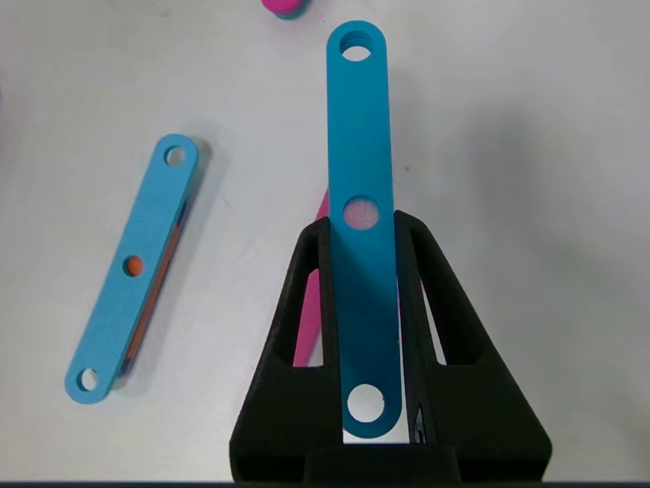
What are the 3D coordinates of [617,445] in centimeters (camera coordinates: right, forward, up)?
(11.1, 16.4, -7.6)

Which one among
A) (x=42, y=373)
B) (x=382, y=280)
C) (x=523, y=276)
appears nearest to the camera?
(x=382, y=280)

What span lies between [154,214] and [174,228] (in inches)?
0.50

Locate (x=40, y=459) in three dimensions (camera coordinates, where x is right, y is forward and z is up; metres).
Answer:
(-0.125, 0.192, -0.095)

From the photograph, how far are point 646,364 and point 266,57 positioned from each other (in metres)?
0.20

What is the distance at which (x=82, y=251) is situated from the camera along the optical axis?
0.20 m

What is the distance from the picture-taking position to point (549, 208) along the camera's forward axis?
179mm

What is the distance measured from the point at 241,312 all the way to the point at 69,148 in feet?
0.38

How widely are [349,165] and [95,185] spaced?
139mm

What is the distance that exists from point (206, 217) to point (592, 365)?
17.0 cm

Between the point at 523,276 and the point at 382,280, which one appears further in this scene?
the point at 523,276

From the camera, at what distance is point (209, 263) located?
0.19 m

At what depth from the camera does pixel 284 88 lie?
20.0 cm

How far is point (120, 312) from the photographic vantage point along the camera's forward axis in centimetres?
18.4

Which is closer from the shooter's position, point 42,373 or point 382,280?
point 382,280

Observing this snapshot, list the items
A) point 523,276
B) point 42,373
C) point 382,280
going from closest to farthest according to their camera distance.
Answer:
point 382,280 → point 523,276 → point 42,373

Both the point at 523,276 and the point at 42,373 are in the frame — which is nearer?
the point at 523,276

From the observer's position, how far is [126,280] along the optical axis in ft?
0.61

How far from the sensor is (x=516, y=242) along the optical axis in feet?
0.59

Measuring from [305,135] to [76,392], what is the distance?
0.14m

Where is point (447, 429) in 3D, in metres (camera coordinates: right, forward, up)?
(0.021, 0.075, -0.032)

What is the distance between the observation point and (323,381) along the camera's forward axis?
0.08 metres

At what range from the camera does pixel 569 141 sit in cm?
18.2
